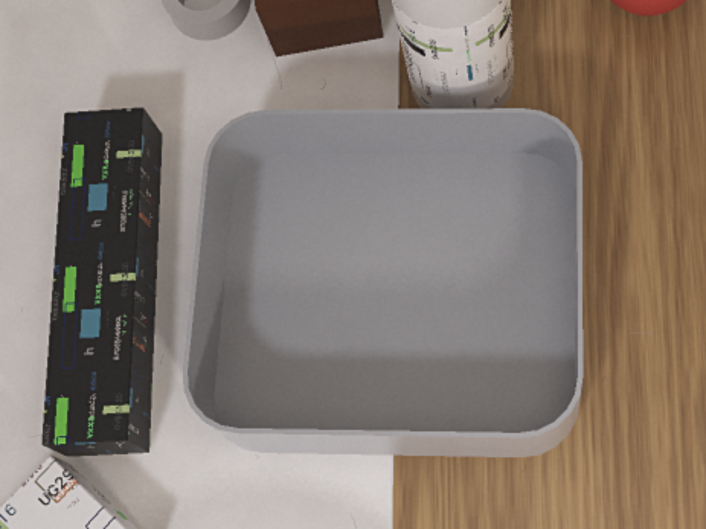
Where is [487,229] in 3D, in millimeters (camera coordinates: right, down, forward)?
(74, -19, 667)

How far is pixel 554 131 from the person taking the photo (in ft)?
2.091

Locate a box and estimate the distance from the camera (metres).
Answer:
[104, 285], 0.654 metres

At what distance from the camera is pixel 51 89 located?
2.432ft

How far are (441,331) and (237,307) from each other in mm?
114

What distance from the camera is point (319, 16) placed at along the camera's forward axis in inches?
27.14

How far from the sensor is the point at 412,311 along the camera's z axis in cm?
65.8

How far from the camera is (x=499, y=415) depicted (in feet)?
2.075

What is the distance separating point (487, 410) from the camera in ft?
2.081

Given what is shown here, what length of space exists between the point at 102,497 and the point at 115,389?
0.060 m

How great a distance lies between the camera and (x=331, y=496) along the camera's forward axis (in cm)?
63.7

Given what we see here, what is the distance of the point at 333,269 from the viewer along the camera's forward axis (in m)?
0.673

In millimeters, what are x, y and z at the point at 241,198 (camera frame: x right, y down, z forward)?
(-63, -37, 695)
